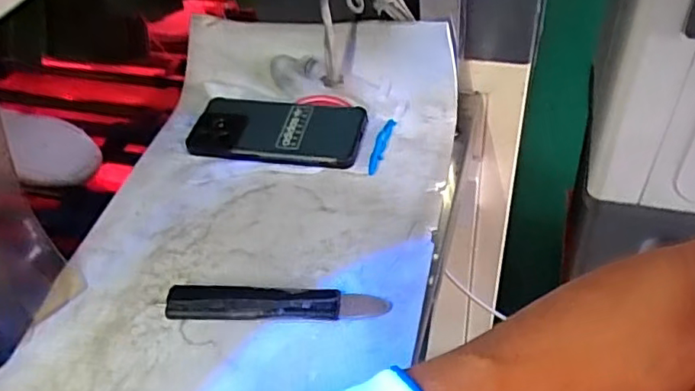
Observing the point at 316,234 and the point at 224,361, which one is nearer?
the point at 224,361

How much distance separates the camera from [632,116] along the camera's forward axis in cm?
71.7

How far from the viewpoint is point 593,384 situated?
338 millimetres

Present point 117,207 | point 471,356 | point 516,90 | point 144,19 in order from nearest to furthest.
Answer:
point 471,356
point 117,207
point 516,90
point 144,19

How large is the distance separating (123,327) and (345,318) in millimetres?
169

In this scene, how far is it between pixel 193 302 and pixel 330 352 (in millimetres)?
114

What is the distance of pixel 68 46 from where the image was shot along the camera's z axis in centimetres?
78.5

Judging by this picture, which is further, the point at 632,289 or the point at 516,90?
the point at 516,90

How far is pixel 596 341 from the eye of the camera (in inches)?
13.20

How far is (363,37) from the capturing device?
0.617 meters

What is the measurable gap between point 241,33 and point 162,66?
0.186 metres

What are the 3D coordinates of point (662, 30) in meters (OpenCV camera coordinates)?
(0.346, -0.182, 0.636)

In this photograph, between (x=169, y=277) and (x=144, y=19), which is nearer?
(x=169, y=277)

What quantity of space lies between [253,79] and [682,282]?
1.525 ft

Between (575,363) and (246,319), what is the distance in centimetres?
24.1

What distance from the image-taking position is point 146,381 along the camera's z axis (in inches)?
17.08

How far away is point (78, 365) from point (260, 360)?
5.22 inches

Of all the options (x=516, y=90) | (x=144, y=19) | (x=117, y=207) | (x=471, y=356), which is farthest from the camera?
(x=144, y=19)

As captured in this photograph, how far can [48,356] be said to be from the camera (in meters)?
0.455

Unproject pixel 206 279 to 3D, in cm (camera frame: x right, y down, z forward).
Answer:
(-11.2, 6.8, 48.6)

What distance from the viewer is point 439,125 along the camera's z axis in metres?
0.595

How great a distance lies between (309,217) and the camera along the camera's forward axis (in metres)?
0.530

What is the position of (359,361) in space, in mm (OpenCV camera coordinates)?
(9, 121, 428)
